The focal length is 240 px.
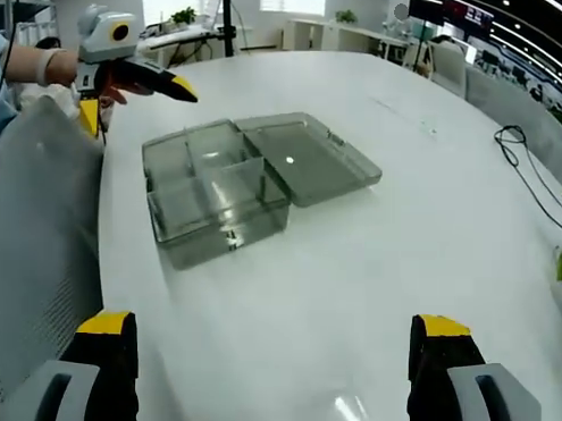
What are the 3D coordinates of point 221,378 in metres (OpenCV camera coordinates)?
(-0.041, 0.119, 0.136)

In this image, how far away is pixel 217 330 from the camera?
161 mm

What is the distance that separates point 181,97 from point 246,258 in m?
0.228

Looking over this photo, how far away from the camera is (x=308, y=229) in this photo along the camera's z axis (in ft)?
0.759

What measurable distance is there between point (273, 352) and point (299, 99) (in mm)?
448

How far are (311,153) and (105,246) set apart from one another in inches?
9.96

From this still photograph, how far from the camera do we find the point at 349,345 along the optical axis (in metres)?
0.157

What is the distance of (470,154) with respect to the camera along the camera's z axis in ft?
1.221

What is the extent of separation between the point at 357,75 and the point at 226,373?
0.784 meters

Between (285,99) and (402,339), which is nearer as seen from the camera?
(402,339)

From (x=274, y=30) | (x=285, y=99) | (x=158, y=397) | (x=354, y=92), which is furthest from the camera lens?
(x=274, y=30)

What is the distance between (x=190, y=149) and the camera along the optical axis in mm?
282

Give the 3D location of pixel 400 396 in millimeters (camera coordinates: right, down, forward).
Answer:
(92, 141, 124)

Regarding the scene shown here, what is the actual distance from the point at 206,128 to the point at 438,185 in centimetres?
32.7

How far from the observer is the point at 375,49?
322.0 centimetres

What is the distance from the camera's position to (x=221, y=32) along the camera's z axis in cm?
81.2

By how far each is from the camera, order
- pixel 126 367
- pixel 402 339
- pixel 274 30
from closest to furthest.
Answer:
pixel 126 367
pixel 402 339
pixel 274 30

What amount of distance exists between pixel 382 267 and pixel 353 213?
0.220 ft

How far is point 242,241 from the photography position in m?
0.205

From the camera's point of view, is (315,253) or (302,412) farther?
(315,253)

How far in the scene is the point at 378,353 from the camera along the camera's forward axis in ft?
0.495

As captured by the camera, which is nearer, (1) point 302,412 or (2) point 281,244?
(1) point 302,412

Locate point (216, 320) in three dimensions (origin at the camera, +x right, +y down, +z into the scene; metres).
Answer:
(-0.049, 0.085, 0.166)
